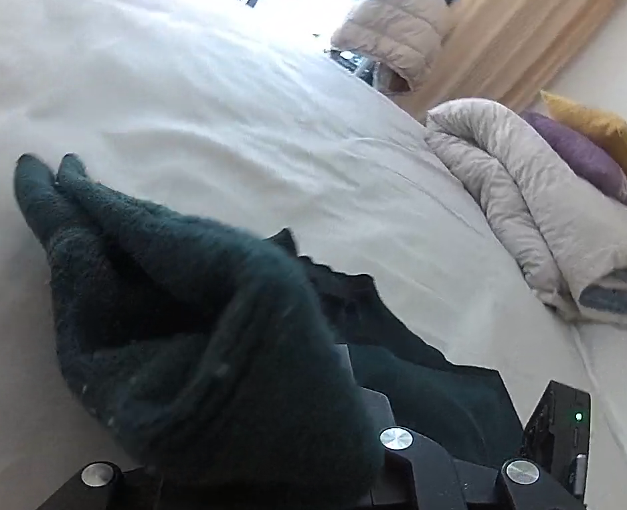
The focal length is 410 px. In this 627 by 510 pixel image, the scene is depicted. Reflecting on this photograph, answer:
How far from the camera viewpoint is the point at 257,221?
392mm

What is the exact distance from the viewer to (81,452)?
16.2cm

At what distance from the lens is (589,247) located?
2.674ft

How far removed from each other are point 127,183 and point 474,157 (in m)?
1.129

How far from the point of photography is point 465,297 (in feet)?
1.937

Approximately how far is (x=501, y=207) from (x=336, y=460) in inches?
45.21

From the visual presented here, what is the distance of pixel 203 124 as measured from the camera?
453 millimetres

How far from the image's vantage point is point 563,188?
91.2cm

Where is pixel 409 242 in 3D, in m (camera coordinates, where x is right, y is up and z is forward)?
(0.139, 0.018, 0.588)

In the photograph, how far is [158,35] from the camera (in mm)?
560

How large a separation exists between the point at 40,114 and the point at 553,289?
3.432 feet

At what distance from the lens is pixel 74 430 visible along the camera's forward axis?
0.550 feet

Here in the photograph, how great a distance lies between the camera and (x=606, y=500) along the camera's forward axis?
1.457 ft

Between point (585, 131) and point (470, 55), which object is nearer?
point (585, 131)

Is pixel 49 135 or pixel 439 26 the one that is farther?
pixel 439 26

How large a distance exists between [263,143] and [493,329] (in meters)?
0.436

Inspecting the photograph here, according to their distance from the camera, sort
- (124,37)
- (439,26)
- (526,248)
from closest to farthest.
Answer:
(124,37) < (526,248) < (439,26)

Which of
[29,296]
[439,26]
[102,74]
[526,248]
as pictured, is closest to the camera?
[29,296]

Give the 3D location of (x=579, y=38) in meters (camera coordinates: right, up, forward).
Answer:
(1.651, 1.326, 1.884)

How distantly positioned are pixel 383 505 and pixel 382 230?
50.7 cm

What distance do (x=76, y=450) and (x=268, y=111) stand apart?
55.0cm

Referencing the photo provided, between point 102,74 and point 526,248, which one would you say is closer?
point 102,74

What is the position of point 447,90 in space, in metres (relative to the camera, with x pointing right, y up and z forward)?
(0.741, 0.902, 2.059)
